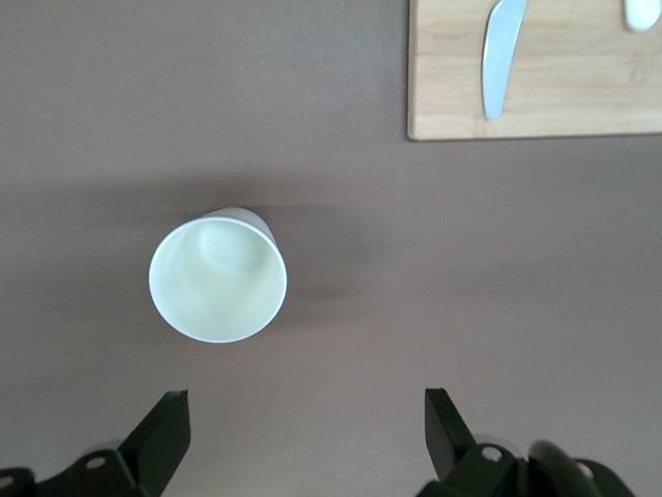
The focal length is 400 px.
camera range to pixel <607, 415>: 39.8cm
pixel <512, 417>–pixel <100, 255> distance: 39.0cm
camera range to pixel <330, 460>: 37.3cm
